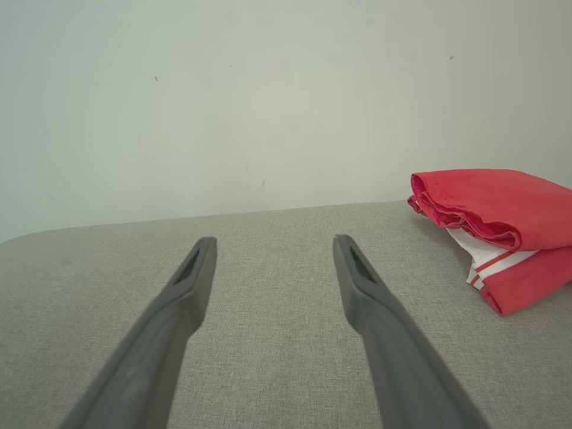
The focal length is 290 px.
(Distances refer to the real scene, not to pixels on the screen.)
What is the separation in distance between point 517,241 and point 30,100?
0.933 meters

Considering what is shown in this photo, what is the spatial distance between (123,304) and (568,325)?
40.9 centimetres

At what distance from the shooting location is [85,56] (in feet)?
2.030

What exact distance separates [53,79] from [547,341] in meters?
0.921

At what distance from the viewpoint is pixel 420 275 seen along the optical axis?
290mm

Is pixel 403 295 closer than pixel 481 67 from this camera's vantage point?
Yes

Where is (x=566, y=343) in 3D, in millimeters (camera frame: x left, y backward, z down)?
(-212, -206, 97)

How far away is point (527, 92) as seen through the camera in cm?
55.3

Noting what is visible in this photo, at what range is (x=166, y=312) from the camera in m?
0.074

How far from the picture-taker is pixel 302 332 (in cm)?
24.3

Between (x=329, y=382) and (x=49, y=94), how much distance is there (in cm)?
82.5

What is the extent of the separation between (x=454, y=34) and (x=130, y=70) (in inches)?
24.78

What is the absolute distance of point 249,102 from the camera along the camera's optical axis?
61.8cm

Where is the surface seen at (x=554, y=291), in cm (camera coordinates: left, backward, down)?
(-21.9, -22.8, 6.2)

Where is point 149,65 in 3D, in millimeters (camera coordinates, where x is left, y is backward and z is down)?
(280, -612, -305)

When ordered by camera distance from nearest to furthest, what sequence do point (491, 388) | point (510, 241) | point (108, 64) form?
point (491, 388)
point (510, 241)
point (108, 64)

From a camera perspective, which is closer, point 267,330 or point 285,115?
point 267,330

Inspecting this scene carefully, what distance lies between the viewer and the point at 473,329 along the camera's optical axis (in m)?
0.226

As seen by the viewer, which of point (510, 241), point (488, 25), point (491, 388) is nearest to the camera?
point (491, 388)

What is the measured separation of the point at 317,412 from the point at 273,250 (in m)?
0.202

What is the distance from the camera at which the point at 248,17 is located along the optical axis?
561 millimetres

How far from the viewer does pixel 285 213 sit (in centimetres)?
47.9

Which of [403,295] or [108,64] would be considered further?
[108,64]
